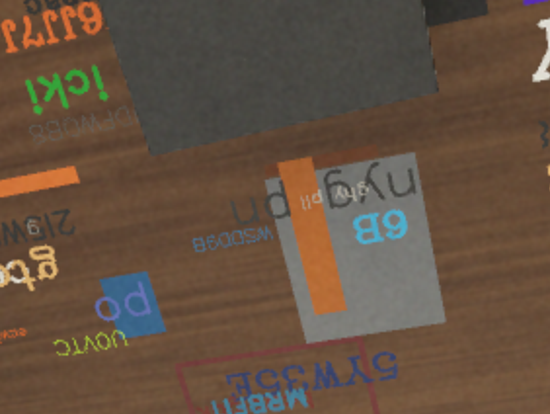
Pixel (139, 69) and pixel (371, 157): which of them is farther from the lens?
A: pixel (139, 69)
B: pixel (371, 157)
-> B
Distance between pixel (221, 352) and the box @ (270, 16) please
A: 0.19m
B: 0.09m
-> A
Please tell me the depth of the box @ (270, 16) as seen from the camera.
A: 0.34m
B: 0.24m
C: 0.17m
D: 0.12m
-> A
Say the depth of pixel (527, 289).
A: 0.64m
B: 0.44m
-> B
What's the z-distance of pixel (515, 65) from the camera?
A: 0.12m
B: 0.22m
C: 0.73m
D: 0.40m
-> D
